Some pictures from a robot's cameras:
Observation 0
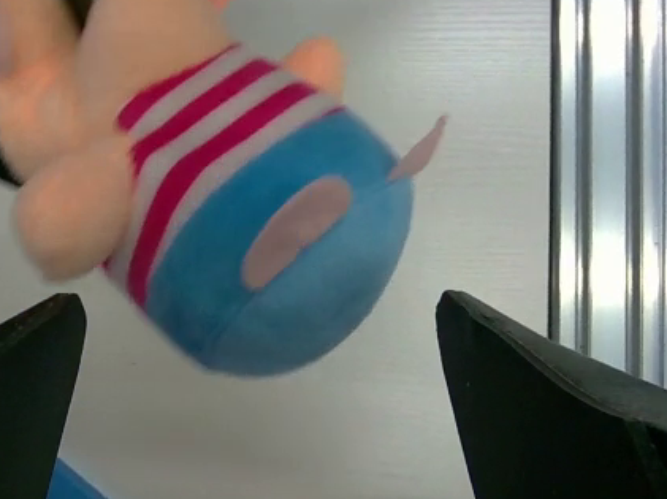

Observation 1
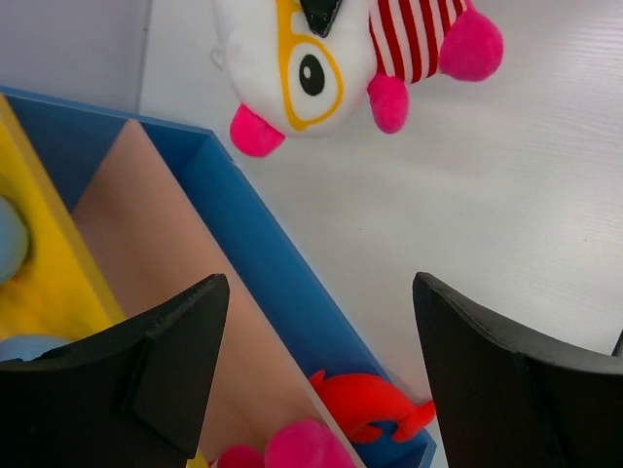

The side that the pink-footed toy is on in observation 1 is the right.
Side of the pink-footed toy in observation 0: left.
